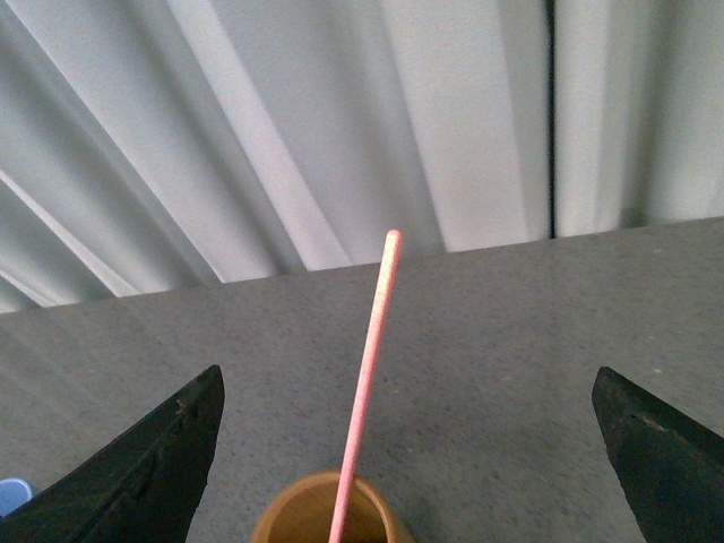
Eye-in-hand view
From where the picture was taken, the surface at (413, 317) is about 19.4 inches away.
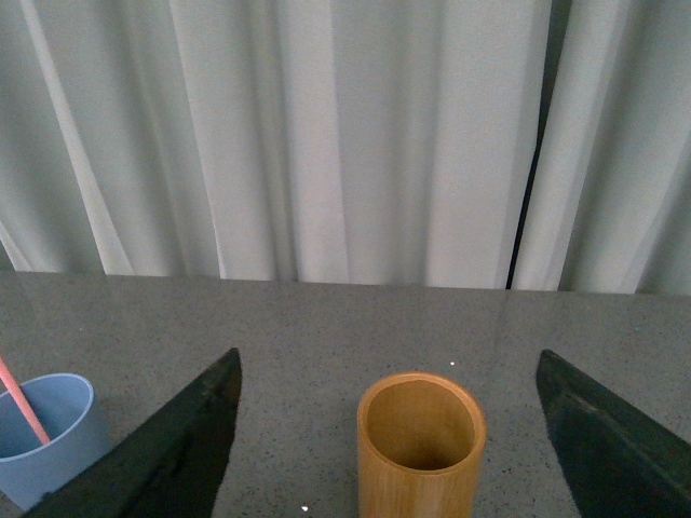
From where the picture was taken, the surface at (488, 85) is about 19.4 inches away.
